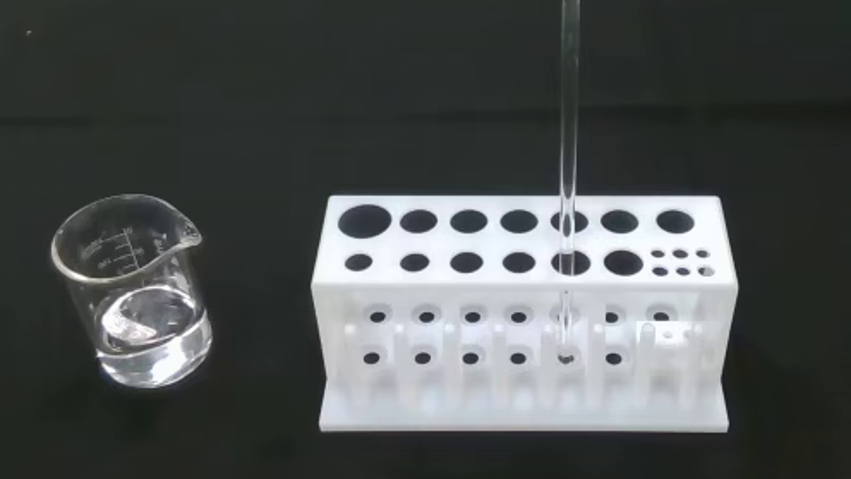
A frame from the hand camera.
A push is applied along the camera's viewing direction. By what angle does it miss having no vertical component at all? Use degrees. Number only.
45
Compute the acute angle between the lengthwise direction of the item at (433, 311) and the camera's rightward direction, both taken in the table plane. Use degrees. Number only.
5
